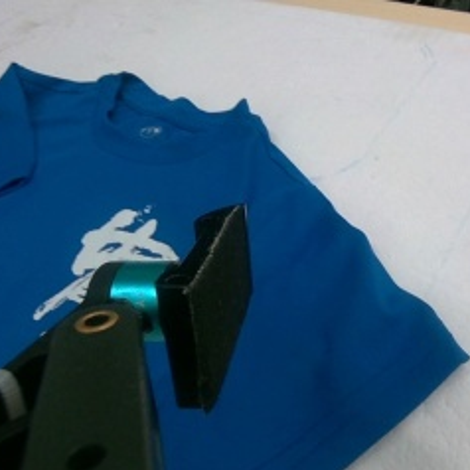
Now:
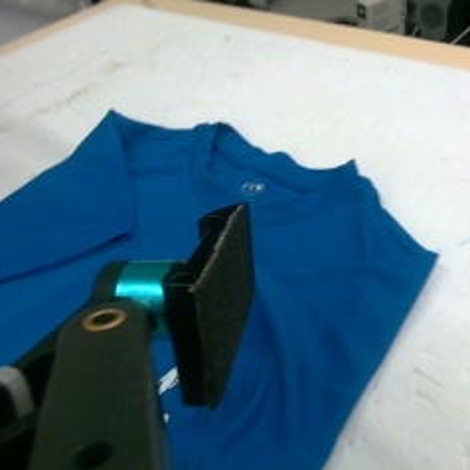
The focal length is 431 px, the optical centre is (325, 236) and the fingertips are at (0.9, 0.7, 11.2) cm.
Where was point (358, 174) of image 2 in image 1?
[248, 112]
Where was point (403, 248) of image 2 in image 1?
[288, 177]
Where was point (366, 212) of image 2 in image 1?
[255, 146]
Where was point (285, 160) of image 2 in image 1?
[186, 106]
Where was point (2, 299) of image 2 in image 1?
out of view
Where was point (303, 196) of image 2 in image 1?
[196, 135]
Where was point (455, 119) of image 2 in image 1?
[354, 62]
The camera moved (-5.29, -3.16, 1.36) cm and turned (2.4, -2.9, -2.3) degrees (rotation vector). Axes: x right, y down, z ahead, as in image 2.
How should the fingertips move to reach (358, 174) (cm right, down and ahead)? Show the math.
In image 1: (248, 112)
Lens distortion: small
Corrected for the turn = (248, 112) rotated by (-2.4, 2.9, 2.3) degrees = (276, 130)
Parallax in x = 276 − 358 = -82 px
Pixels from centre = 276 − 325 = -49 px
Depth = (focal length × move right − pixels from centre × move ahead) ÷ parallax = (431 × (-5.29) − (-49) × 1.36) ÷ (-82) = (-2279.99 − (-66.64)) ÷ (-82) = -2213.35 ÷ (-82) = 27.0 cm
Right of the camera = (x − centre x) × depth ÷ focal length = (358 − 325) × 27.0 ÷ 431 = 2.1 cm
Down from the camera = (y − centre y) × depth ÷ focal length = (174 − 236) × 27.0 ÷ 431 = -3.9 cm
From the fingertips = (right, down, depth) − fingertips = (2.1, -3.9, 27.0) − (0.9, 0.7, 11.2) = (1.2, -4.6, 15.8) cm
If I closed now, would that point be between the fingertips? no
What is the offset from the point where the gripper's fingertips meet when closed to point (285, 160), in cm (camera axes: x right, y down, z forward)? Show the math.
In image 1: (186, 106)
Lens distortion: small
Corrected for the turn = (186, 106) rotated by (-2.4, 2.9, 2.3) degrees = (216, 122)
Parallax in x = 216 − 285 = -69 px
Pixels from centre = 216 − 325 = -109 px
Depth = (focal length × move right − pixels from centre × move ahead) ÷ parallax = (431 × (-5.29) − (-109) × 1.36) ÷ (-69) = (-2279.99 − (-148.24)) ÷ (-69) = -2131.75 ÷ (-69) = 30.9 cm
Right of the camera = (x − centre x) × depth ÷ focal length = (285 − 325) × 30.9 ÷ 431 = -2.9 cm
Down from the camera = (y − centre y) × depth ÷ focal length = (160 − 236) × 30.9 ÷ 431 = -5.4 cm
From the fingertips = (right, down, depth) − fingertips = (-2.9, -5.4, 30.9) − (0.9, 0.7, 11.2) = (-3.8, -6.1, 19.7) cm
If I closed now, would that point be between the fingertips? no
